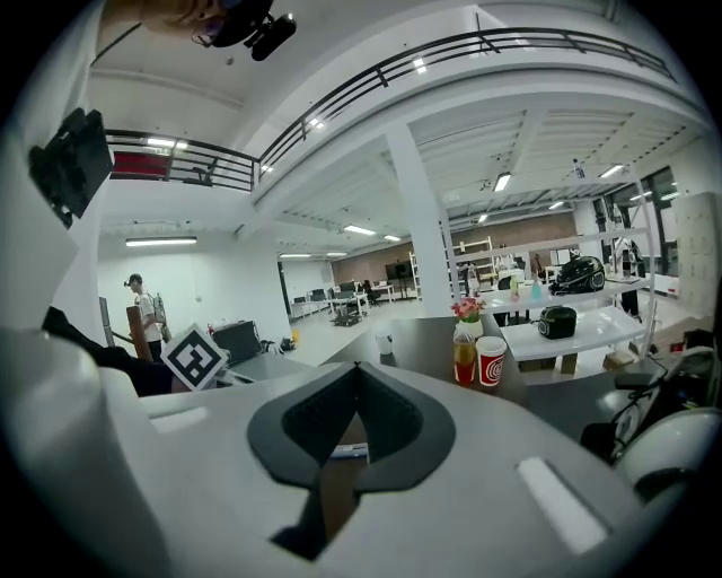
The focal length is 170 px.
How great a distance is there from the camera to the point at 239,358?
7.986ft

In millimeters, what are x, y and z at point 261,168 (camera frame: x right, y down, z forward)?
(-1794, -2077, 2463)

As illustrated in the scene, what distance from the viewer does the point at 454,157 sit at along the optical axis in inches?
73.10

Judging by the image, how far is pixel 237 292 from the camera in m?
3.022

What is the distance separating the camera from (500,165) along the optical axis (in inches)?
76.41

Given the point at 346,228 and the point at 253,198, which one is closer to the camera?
the point at 253,198

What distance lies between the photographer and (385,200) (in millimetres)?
3156

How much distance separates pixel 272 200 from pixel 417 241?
202.0cm

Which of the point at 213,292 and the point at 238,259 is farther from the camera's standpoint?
the point at 238,259

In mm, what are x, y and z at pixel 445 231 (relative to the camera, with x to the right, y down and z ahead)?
(616, -380, 1141)

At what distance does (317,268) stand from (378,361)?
5.789 m

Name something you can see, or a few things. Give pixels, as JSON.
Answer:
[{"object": "knife", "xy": [348, 452]}]

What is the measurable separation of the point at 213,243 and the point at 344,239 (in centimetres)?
361.0

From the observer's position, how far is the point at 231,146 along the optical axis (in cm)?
277.3

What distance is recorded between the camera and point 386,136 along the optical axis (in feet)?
3.833

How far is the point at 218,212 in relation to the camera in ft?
6.489

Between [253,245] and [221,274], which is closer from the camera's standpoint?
[221,274]

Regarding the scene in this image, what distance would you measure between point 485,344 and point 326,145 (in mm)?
2063
